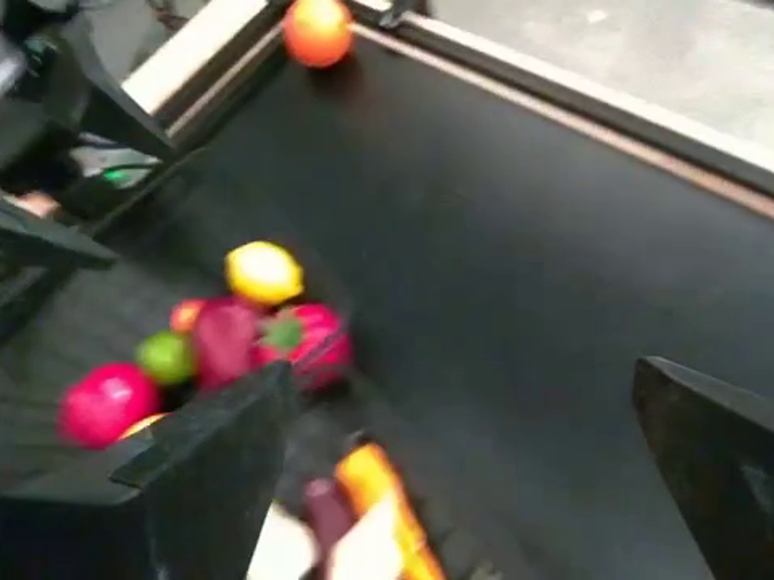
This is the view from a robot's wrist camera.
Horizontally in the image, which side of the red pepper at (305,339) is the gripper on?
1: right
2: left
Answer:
1
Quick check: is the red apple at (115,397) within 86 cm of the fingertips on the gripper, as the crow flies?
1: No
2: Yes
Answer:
2
